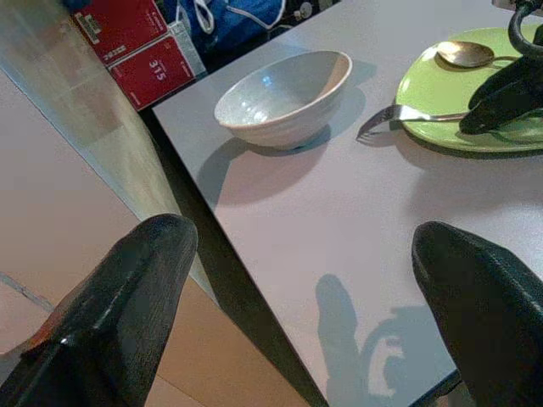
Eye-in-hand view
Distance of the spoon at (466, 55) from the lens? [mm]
About 377 millimeters.
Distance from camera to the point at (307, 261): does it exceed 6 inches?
Yes.
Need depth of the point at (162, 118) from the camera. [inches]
About 24.9 inches.
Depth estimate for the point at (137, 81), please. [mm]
About 717 millimeters.
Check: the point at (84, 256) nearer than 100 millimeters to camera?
No.
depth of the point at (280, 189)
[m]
About 0.350 meters.
